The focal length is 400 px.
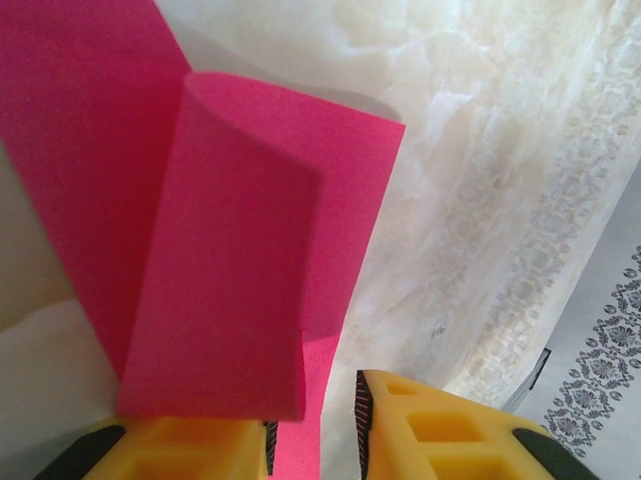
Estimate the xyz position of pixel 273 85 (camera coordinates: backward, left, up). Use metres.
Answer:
(-0.062, 0.006, 0.025)

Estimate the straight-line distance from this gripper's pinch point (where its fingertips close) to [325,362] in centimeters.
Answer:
1.7

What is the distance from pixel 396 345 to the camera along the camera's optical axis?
0.474 ft

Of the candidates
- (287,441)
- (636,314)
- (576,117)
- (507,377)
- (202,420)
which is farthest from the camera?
(636,314)

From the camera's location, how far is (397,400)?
7.3cm

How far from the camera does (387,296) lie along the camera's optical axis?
4.82 inches

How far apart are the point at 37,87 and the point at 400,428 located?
2.70 inches

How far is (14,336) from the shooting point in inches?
1.98

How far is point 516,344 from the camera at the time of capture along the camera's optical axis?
34.6cm

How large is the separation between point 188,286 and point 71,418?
0.027 m

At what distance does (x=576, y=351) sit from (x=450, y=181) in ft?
2.051

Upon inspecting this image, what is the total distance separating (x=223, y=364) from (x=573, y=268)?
18.00 inches

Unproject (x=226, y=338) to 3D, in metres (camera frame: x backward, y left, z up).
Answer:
(-0.069, 0.015, -0.017)

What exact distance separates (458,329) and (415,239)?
9.6 cm

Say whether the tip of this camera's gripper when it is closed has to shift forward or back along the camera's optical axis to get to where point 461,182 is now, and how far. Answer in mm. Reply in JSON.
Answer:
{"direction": "forward", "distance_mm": 34}

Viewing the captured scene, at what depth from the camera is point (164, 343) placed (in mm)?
65

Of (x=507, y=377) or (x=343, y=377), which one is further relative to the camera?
(x=507, y=377)

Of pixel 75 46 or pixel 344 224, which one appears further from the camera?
pixel 344 224

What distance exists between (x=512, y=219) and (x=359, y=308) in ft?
0.370

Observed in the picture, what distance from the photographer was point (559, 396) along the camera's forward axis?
24.59 inches

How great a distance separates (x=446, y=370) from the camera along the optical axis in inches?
8.31

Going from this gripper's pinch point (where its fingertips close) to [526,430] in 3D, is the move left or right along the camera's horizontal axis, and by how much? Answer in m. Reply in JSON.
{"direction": "right", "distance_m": 0.034}

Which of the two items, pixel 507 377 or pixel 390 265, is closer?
pixel 390 265

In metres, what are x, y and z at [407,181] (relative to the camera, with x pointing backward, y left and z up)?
(-0.103, -0.024, 0.016)

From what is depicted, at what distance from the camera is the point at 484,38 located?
10.2cm

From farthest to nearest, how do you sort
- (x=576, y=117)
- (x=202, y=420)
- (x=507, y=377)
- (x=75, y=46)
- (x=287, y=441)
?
(x=507, y=377), (x=576, y=117), (x=287, y=441), (x=202, y=420), (x=75, y=46)

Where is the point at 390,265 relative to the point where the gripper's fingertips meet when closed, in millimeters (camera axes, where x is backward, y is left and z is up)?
(-22, -22, 28)
